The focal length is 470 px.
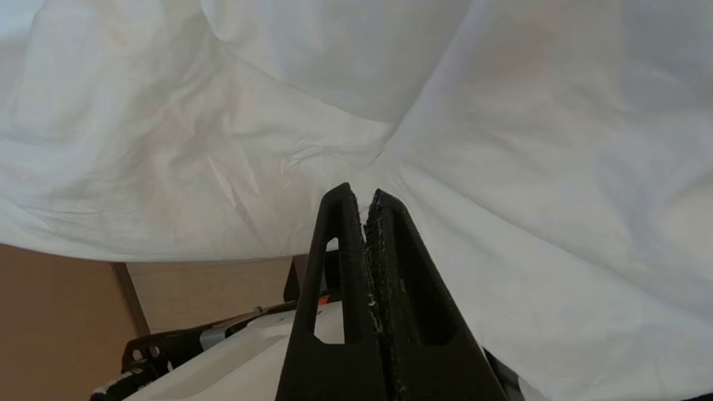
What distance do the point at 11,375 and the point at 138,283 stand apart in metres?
0.44

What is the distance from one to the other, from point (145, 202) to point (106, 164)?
45mm

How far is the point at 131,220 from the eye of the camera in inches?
13.37

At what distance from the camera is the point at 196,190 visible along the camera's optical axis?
36.3cm

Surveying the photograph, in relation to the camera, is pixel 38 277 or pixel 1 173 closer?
pixel 1 173

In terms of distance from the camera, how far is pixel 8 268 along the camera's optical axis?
1.18 metres

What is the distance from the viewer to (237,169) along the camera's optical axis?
0.36m

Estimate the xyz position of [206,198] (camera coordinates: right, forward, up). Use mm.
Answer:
(-122, 371, 2)

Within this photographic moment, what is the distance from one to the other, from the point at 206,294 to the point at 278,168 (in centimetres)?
109.4

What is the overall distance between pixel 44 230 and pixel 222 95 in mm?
188

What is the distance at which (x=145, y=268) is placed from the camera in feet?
4.75

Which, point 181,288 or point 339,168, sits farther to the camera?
point 181,288

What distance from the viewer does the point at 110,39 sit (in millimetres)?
268

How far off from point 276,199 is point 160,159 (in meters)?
0.10

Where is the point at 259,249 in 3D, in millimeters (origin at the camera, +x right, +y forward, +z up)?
(-91, 431, -46)

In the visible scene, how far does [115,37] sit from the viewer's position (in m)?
0.27

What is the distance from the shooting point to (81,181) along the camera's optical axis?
0.31 metres

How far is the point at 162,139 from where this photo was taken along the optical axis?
321mm

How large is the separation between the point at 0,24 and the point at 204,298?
1.15 m

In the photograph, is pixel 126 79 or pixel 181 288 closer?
pixel 126 79

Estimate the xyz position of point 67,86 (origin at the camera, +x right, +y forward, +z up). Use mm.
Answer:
(-180, 282, 71)
